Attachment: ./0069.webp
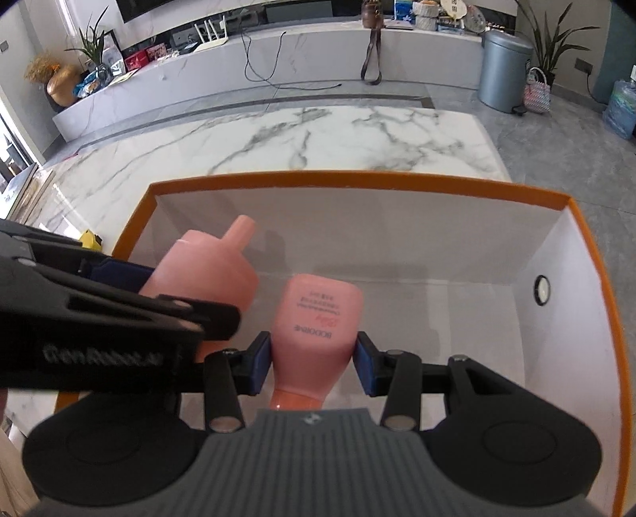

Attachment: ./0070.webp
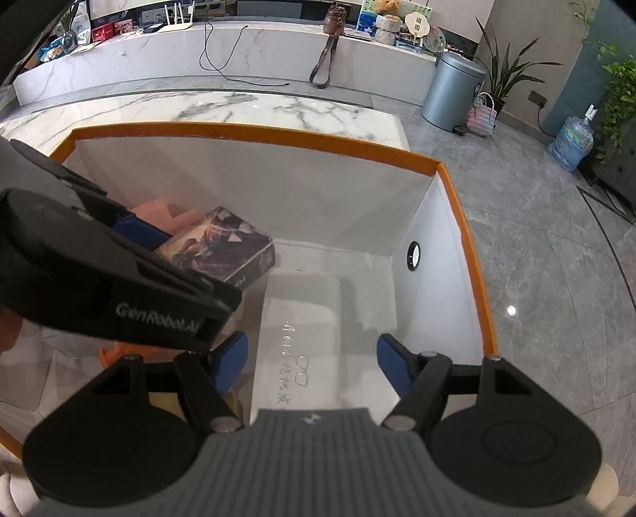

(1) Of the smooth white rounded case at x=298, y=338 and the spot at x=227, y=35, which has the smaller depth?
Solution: smooth white rounded case at x=298, y=338
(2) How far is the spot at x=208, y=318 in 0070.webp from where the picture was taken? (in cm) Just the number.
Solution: 10
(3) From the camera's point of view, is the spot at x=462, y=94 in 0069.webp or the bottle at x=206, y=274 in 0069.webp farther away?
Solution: spot at x=462, y=94 in 0069.webp
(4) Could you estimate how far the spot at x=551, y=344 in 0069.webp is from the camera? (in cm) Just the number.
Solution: 15
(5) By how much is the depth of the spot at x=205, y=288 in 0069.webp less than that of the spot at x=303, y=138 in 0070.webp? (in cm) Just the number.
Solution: 4
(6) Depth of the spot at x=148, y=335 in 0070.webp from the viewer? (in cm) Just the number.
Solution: 8
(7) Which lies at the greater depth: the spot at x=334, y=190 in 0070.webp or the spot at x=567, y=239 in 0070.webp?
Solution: spot at x=567, y=239 in 0070.webp
